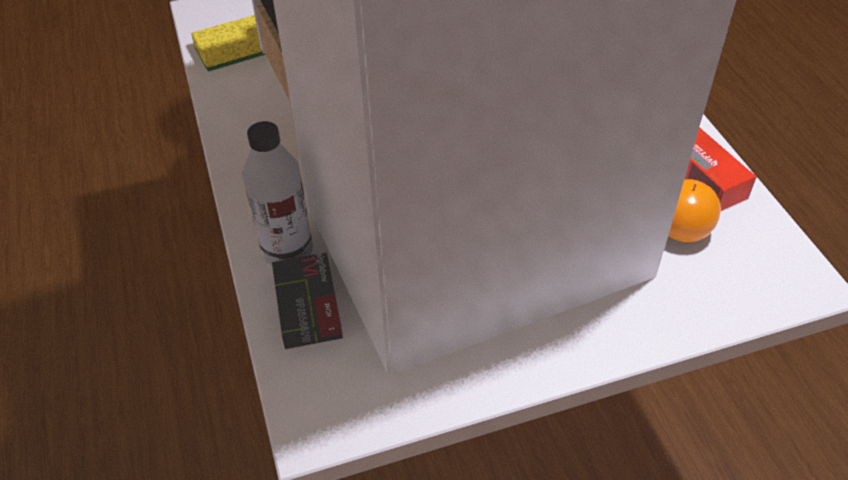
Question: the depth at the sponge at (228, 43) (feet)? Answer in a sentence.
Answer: It's roughly 3.8 ft from the lens.

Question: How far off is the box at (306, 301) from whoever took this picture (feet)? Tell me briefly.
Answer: Roughly 2.8 ft.

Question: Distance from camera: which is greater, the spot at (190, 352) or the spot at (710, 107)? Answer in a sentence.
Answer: That would be the spot at (710, 107).

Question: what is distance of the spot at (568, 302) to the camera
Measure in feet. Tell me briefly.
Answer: 2.8 ft from the camera.

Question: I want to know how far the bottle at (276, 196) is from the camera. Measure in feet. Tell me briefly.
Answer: Depth: 2.8 ft.

